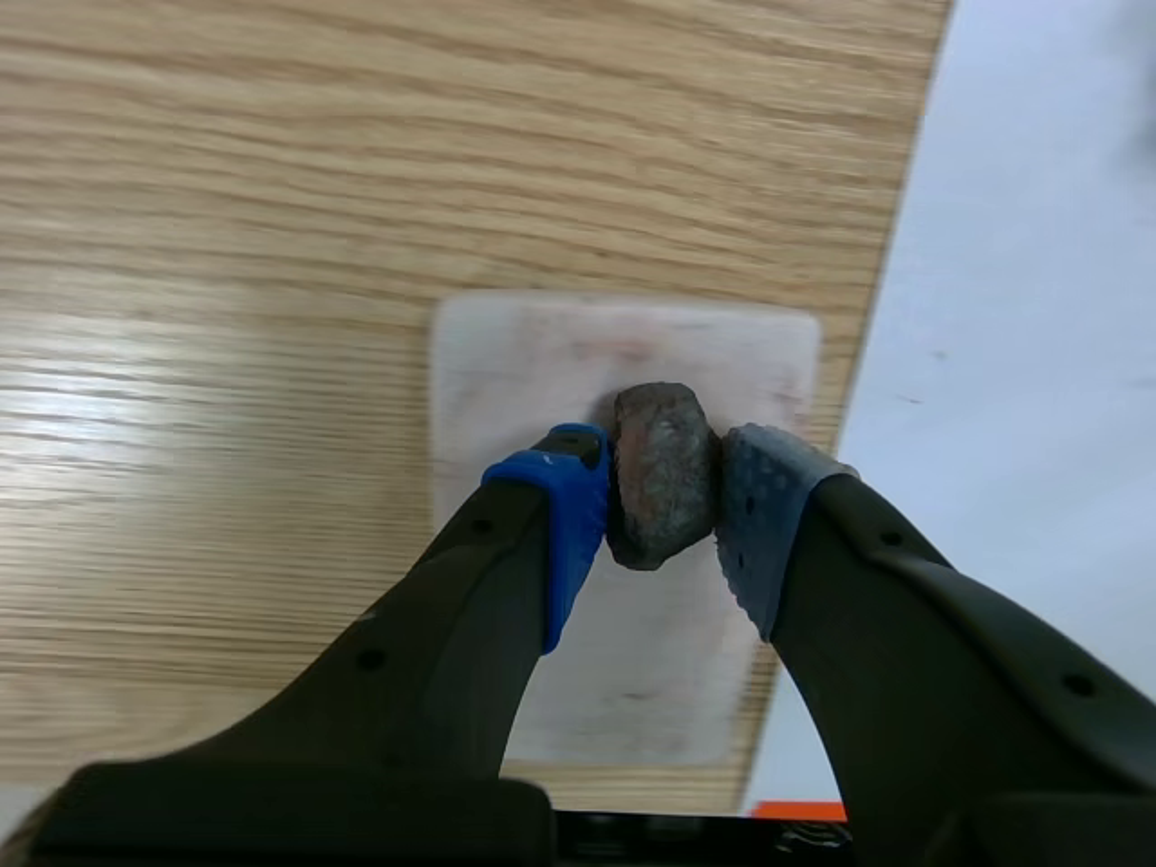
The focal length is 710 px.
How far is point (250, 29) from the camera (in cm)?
10.1
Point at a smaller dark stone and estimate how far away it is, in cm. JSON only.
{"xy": [663, 486], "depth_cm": 13.1}
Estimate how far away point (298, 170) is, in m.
0.109
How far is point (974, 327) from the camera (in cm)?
12.3
